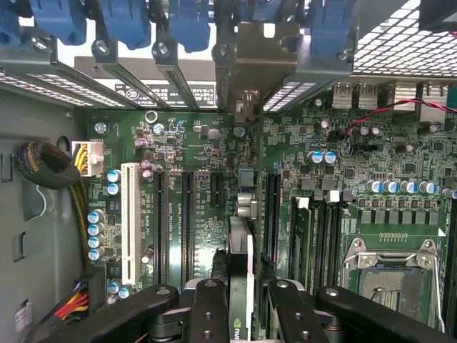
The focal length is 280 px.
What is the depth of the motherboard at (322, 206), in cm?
21.2
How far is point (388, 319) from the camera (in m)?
0.08
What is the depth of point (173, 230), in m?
0.21
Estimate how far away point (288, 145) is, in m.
0.21
